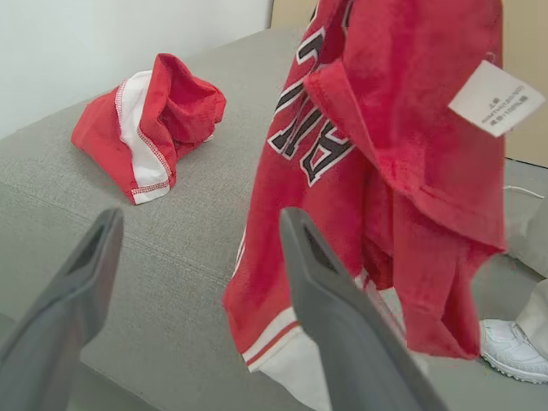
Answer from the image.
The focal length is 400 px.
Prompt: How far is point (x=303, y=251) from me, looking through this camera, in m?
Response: I'd say 0.105 m.

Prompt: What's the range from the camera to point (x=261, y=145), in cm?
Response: Roughly 51.4 cm from the viewpoint.

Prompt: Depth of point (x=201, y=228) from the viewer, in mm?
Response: About 392 mm.

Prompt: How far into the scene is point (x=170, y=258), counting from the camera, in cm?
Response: The depth is 37.7 cm.

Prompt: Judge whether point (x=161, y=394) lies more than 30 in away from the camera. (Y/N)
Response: N

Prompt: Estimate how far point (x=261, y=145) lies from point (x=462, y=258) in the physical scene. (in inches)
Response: The distance is about 12.3 in.

